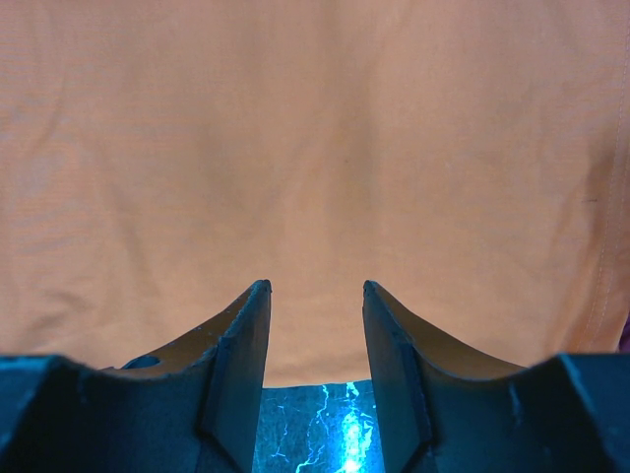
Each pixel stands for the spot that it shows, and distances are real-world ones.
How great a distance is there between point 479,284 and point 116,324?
8.84 inches

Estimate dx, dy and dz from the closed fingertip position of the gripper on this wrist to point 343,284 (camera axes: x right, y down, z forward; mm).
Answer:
(16, 7, 83)

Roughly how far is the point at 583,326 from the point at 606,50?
0.156m

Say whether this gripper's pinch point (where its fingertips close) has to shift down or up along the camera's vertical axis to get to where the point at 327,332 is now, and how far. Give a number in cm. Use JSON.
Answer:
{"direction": "down", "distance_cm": 3.8}

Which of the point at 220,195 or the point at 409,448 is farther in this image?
the point at 220,195

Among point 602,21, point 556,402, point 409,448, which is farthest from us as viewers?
point 602,21

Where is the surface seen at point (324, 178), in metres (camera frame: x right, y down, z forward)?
(0.003, -0.035, 0.216)

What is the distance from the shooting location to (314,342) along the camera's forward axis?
0.242 metres

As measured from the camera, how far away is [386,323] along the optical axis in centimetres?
10.2

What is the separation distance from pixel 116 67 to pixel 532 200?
0.239 m

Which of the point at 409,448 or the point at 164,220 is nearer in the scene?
the point at 409,448

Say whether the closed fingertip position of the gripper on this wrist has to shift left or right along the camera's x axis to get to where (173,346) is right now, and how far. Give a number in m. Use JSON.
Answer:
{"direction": "left", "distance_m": 0.031}

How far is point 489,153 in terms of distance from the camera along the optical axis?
21.3 centimetres

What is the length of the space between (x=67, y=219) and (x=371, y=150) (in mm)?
178

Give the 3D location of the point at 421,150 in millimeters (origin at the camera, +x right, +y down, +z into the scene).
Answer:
(57, -50, 212)

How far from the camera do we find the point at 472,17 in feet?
0.641

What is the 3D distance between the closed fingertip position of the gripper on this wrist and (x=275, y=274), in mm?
85

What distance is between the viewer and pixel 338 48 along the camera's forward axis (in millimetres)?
199

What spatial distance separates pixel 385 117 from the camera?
0.208 meters

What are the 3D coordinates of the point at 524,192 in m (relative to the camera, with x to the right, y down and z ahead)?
(0.117, -0.027, 0.219)

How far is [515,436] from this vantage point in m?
0.042

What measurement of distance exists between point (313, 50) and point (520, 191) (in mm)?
139

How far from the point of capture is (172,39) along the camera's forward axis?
0.197 metres

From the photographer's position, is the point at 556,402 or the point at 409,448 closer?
the point at 556,402

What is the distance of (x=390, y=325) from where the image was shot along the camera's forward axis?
9.9cm

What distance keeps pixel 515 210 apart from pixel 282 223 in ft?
0.442

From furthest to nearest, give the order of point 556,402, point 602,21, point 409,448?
point 602,21 > point 409,448 > point 556,402
